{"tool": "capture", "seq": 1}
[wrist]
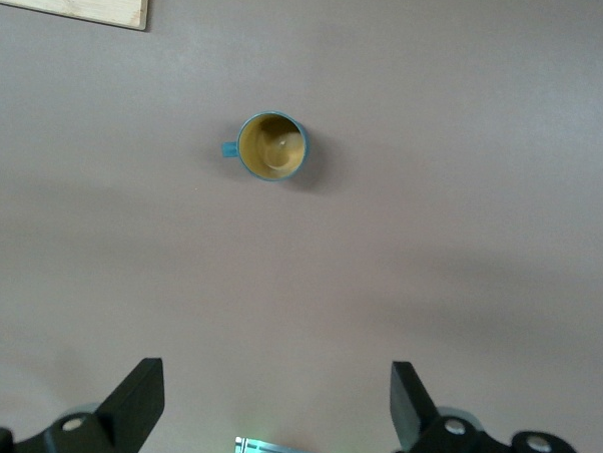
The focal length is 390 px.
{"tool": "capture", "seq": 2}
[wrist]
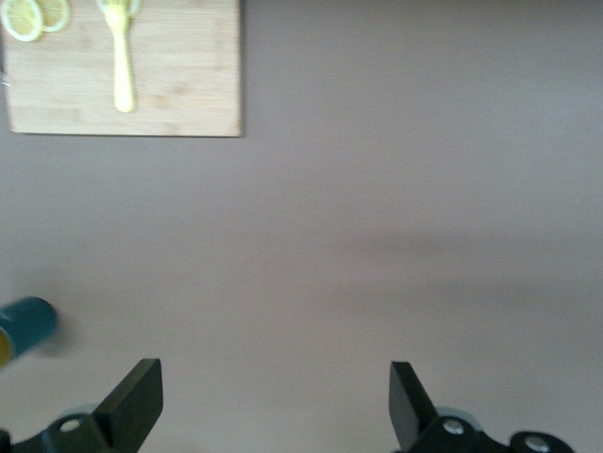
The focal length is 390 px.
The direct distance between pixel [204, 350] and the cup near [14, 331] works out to 26.5 cm.
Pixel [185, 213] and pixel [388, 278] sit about 32.5 cm from each other.
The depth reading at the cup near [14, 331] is 54.3 cm.
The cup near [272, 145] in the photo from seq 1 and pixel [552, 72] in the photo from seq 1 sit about 38.0 cm from each other.
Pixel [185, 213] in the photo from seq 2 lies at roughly 59.0 cm from the camera.
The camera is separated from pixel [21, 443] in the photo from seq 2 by 10.3 cm.
